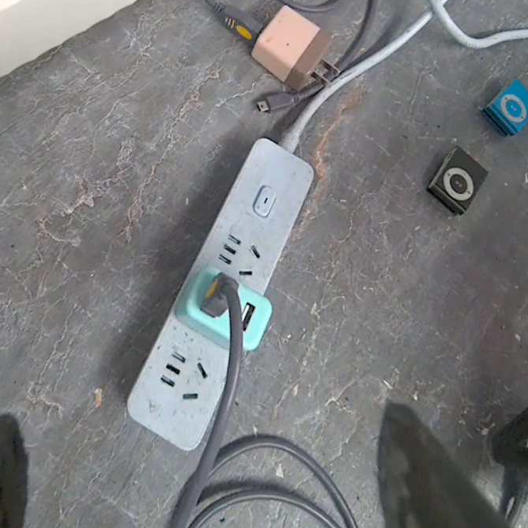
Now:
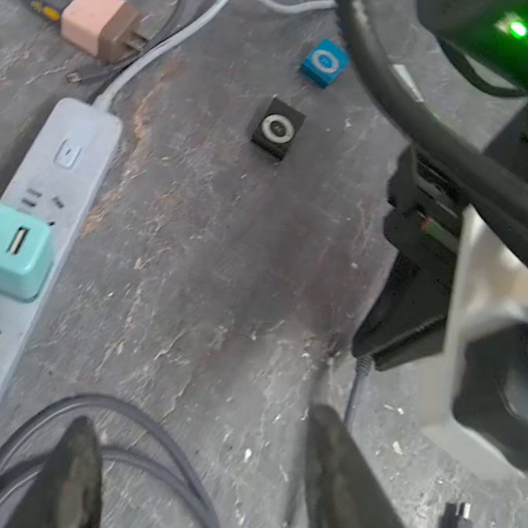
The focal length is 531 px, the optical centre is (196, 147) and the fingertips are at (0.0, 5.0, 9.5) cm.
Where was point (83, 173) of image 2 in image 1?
[277, 223]
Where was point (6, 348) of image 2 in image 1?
[212, 391]
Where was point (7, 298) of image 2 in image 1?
[212, 343]
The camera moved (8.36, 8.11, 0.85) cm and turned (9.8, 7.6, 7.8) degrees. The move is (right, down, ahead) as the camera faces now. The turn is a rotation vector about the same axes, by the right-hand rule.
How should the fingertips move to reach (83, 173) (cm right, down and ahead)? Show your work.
Match in image 1: (277, 223)
Lens distortion: small
Corrected for the turn = (277, 223) rotated by (-9.8, -7.6, -7.8) degrees = (224, 310)
Shift in x = 224 - 83 = 141 px
Pixels from centre = 224 - 196 = 28 px
Depth = (focal length · move right - pixels from centre · move ahead) / shift = (531 · 8.36 - 28 · 0.85) / 141 = (4439.16 - 23.8) / 141 = 4415.36 / 141 = 31.3 cm
Right of the camera = (x - centre x) · depth / focal length = (83 - 196) · 31.3 / 531 = -6.7 cm
Down from the camera = (y - centre y) · depth / focal length = (173 - 147) · 31.3 / 531 = 1.5 cm
Offset = (right, down, depth) - fingertips = (-6.7, 1.5, 31.3) - (0.0, 5.0, 9.5) = (-6.7, -3.5, 21.8) cm
Between the fingers? no
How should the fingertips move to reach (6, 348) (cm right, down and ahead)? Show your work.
Match in image 1: (212, 391)
Lens distortion: small
Corrected for the turn = (212, 391) rotated by (-9.8, -7.6, -7.8) degrees = (183, 512)
Shift in x = 183 - 6 = 177 px
Pixels from centre = 183 - 196 = -13 px
Depth = (focal length · move right - pixels from centre · move ahead) / shift = (531 · 8.36 - (-13) · 0.85) / 177 = (4439.16 - (-11.05)) / 177 = 4450.21 / 177 = 25.1 cm
Right of the camera ≈ -9.0 cm
Down from the camera ≈ 8.9 cm
Offset = (right, down, depth) - fingertips = (-9.0, 8.9, 25.1) - (0.0, 5.0, 9.5) = (-9.0, 3.9, 15.6) cm
Between the fingers? no
